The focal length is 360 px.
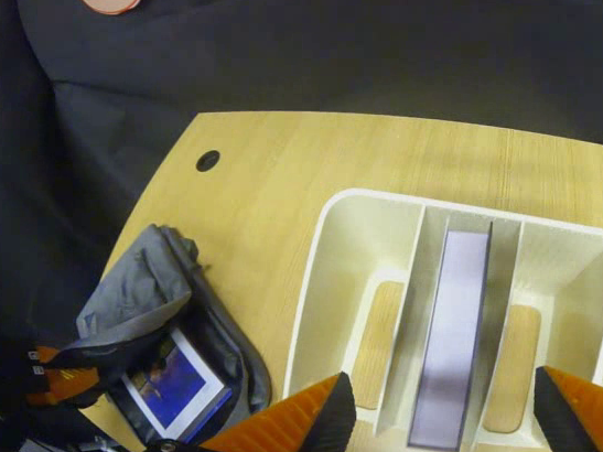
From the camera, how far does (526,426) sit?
0.27m

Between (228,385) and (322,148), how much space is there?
17.12 inches

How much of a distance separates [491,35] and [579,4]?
0.342ft

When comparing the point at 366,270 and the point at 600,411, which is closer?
the point at 600,411

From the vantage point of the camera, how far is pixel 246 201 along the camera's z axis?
58.4 centimetres

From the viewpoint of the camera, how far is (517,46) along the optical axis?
27.0cm

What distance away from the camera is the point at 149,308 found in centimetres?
47.5

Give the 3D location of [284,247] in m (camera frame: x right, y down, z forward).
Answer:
(-0.025, 0.034, 0.509)

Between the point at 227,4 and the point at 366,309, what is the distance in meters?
0.47

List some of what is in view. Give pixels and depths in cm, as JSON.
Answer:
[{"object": "blue-covered book", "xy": [171, 386], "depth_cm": 42.2}, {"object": "white bookshelf", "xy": [347, 270], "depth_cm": 36.0}, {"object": "schoolbag", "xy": [155, 292], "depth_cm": 48.7}]

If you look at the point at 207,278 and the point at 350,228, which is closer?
the point at 350,228

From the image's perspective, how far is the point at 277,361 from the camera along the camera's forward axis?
0.43 meters

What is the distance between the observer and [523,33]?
0.814 ft

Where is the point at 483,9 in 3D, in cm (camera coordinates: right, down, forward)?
(14.6, -23.8, 24.2)

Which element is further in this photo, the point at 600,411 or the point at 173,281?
the point at 173,281

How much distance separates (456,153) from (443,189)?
77 millimetres

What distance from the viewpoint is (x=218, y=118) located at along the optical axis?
2.480ft

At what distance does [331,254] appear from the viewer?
322 millimetres
